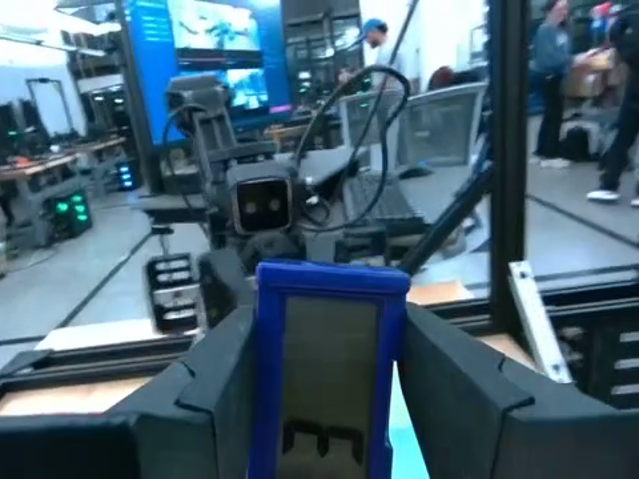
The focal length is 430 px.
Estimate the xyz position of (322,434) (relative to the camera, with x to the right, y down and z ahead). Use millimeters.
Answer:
(1, 47, 103)

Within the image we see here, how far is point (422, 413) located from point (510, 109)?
490mm

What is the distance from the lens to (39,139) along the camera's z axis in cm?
454.0

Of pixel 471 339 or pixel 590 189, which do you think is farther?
pixel 590 189

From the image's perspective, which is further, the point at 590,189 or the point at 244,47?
the point at 590,189

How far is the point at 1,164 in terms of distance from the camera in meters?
3.951

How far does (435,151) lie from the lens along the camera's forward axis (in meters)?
1.721

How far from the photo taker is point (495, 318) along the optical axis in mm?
598

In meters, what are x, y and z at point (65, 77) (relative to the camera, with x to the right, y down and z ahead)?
(-2.998, -1.915, 4.845)

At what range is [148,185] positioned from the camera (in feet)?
3.489

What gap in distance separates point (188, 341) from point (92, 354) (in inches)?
5.93

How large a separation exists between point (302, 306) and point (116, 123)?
595.7cm

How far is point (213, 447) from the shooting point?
0.065 m

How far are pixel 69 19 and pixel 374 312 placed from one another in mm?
6135

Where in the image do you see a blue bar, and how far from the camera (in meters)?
[330, 359], 0.101 meters

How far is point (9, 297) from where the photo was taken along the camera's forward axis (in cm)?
311.2

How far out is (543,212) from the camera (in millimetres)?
3402

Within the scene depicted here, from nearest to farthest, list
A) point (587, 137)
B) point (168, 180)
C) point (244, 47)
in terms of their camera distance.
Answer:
1. point (168, 180)
2. point (244, 47)
3. point (587, 137)
